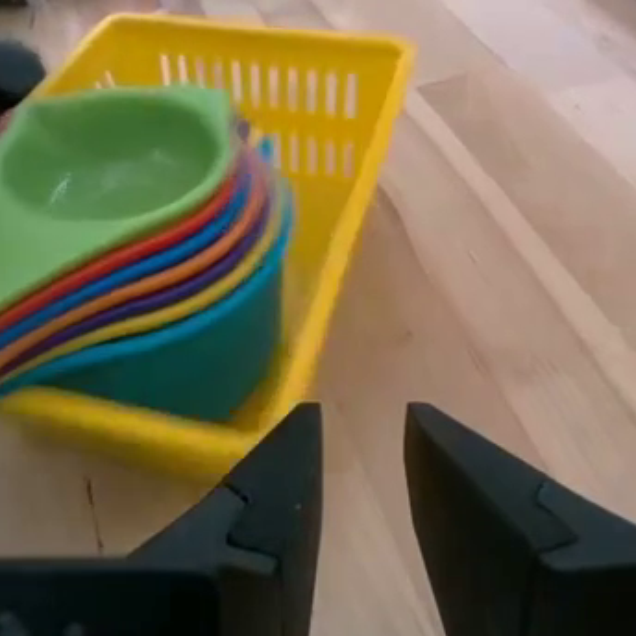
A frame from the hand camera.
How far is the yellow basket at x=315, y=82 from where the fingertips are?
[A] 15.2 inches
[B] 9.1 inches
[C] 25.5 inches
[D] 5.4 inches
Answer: [D] 5.4 inches
